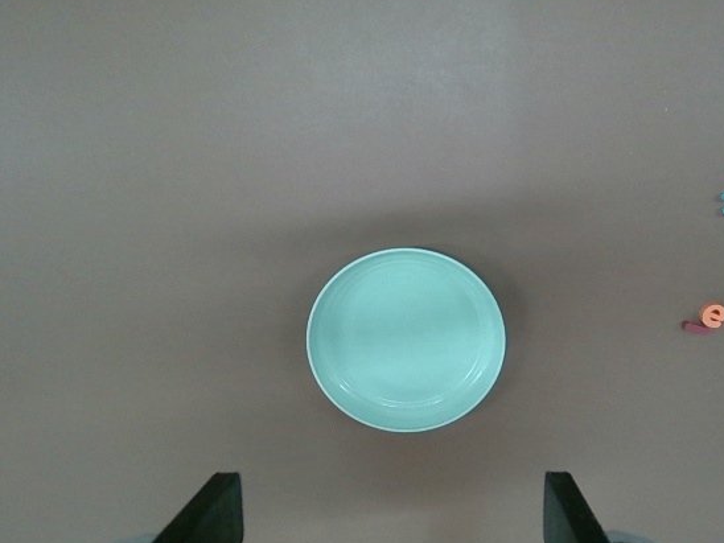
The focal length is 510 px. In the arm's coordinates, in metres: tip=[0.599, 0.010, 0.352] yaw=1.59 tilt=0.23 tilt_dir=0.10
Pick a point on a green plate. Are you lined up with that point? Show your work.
Green plate: at (406, 326)
Going straight down, the gripper lands at: (408, 238)
Gap right in the picture ≈ -0.005 m
Gap up in the picture ≈ -0.090 m
Picture right, in the arm's axes = (cos(yaw), sin(yaw)) = (cos(1.59), sin(1.59)) = (-0.019, 1.000)
Picture up, in the arm's axes = (-sin(yaw), cos(yaw)) = (-1.000, -0.019)
Move = gap right · picture right + gap up · picture up = -0.005 · (-0.019, 1.000) + (-0.090) · (-1.000, -0.019) = (0.090, -0.003) m
Goal = tip + move = (0.599, 0.010) + (0.090, -0.003) = (0.689, 0.007) m
Distance to move = √(0.090² + (-0.003)²) = 0.090 m
Lined up (within 0.02 m)? 0.090 ≥ 0.02, so no
